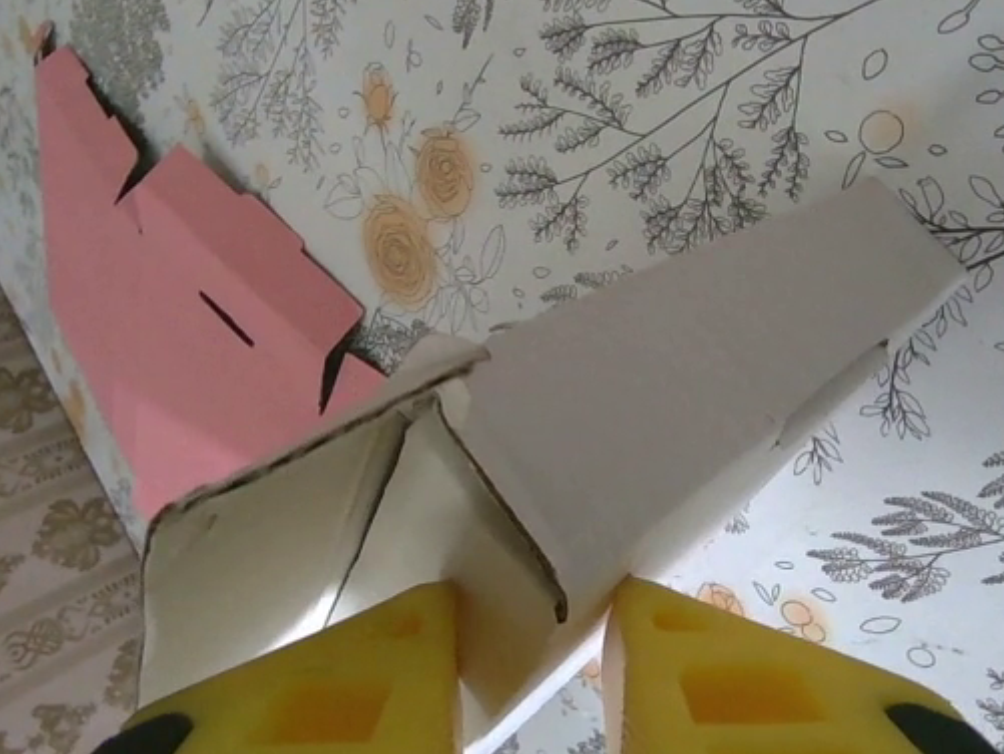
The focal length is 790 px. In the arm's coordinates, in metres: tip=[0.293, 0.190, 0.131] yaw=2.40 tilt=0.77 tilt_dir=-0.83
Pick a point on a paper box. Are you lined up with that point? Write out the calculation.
Paper box: pixel (554, 460)
Going straight down, the gripper lands at: (536, 626)
Error right in the picture ≈ 0.002 m
Error up in the picture ≈ 0.023 m
Picture right, in the arm's axes = (cos(yaw), sin(yaw)) = (cos(2.40), sin(2.40)) = (-0.737, 0.675)
Picture up, in the arm's axes = (-sin(yaw), cos(yaw)) = (-0.675, -0.737)
Move = error right × picture right + error up × picture up = 0.002 × (-0.737, 0.675) + 0.023 × (-0.675, -0.737) = (-0.017, -0.016) m
New position = tip + move = (0.293, 0.190) + (-0.017, -0.016) = (0.276, 0.174) m
Length of the move = √((-0.017)² + (-0.016)²) = 0.023 m
Lined up (within 0.02 m)? 0.023 ≥ 0.02, so no
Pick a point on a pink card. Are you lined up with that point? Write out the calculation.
Pink card: pixel (203, 323)
Going straight down, the gripper lands at: (536, 626)
Error right in the picture ≈ -0.295 m
Error up in the picture ≈ -0.061 m (measured parallel to the ground, though from here the point appears above the landing spot)
Picture right, in the arm's axes = (cos(yaw), sin(yaw)) = (cos(2.40), sin(2.40)) = (-0.737, 0.675)
Picture up, in the arm's axes = (-sin(yaw), cos(yaw)) = (-0.675, -0.737)
Move = error right × picture right + error up × picture up = -0.295 × (-0.737, 0.675) + (-0.061) × (-0.675, -0.737) = (0.259, -0.154) m
New position = tip + move = (0.293, 0.190) + (0.259, -0.154) = (0.552, 0.036) m
Length of the move = √(0.259² + (-0.154)²) = 0.301 m
Lined up (within 0.02 m)? 0.301 ≥ 0.02, so no
